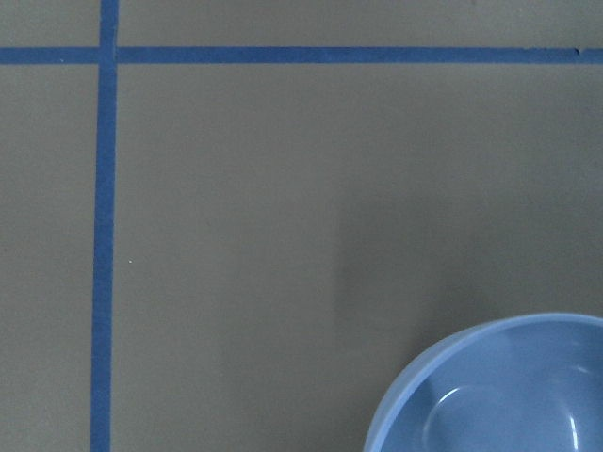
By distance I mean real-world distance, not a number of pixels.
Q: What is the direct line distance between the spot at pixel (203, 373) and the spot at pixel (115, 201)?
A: 10.3 centimeters
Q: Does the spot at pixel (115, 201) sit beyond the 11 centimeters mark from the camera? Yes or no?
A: Yes
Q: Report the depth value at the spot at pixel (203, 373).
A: 22.9 centimeters
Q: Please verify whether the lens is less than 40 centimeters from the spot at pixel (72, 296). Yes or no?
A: Yes
